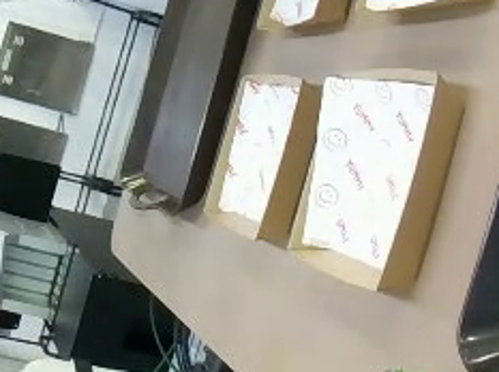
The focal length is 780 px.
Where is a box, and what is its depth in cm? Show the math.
Pixel: (401, 137)
Edges: (351, 281), (399, 70)
Size in pixels = √((399 − 351)² + (281 − 70)²) = 216 px
Physical size ≈ 15.0 cm
Distance from the camera = focal length × physical size ÷ size in pixels = 780 × 15.0 ÷ 216 = 54.2 cm
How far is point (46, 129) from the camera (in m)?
4.304
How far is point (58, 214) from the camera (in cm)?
236.7
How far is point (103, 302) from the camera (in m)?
1.770
